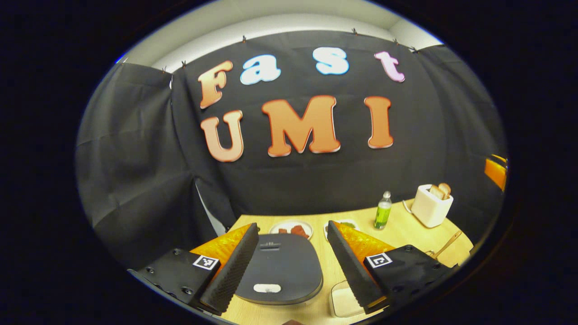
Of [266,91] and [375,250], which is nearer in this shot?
[375,250]

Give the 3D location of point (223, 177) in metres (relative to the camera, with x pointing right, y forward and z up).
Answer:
(-0.439, 0.905, -0.099)

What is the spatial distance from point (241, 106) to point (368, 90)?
2.294 feet

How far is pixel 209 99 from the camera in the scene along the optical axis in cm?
75.7

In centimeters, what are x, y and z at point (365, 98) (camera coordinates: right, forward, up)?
(38.9, 58.6, 38.1)

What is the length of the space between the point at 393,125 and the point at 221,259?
846mm

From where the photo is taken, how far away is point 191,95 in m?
0.76

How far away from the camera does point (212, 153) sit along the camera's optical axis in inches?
34.11

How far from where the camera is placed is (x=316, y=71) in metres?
0.60

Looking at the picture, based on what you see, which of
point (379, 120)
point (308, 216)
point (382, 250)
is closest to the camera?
point (382, 250)

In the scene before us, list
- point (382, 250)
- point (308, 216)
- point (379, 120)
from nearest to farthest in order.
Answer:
1. point (382, 250)
2. point (379, 120)
3. point (308, 216)

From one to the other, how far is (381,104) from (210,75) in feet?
3.58

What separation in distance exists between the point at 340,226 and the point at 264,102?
0.75m

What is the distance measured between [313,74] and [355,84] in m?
0.23

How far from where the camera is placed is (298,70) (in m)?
0.62

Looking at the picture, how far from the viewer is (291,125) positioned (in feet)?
2.29

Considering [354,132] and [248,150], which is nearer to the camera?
[354,132]

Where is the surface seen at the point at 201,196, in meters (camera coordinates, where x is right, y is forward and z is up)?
(-0.702, 0.989, -0.292)

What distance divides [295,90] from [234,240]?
0.75 meters

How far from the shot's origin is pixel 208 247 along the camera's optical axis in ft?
0.28

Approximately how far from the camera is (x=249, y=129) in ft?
2.49

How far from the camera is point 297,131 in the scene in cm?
69.9

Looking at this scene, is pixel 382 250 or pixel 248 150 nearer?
pixel 382 250
